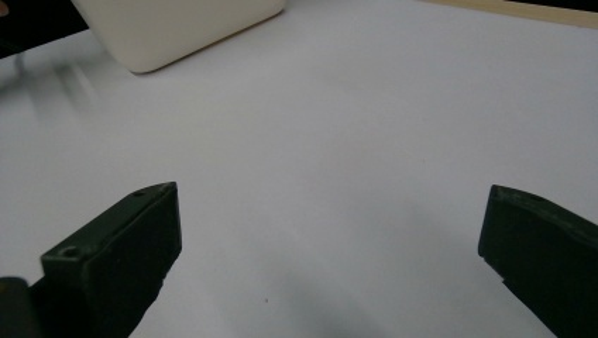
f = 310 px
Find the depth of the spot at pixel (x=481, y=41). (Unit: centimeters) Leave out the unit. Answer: 29.8
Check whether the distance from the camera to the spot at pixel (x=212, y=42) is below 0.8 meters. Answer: Yes.
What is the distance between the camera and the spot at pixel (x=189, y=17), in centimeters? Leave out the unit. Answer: 35.5
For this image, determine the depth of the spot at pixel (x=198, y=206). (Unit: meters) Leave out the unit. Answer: 0.212
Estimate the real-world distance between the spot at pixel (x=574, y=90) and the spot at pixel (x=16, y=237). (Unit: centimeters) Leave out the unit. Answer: 42.4
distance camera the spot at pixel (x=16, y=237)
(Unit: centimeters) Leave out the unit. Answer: 22.0
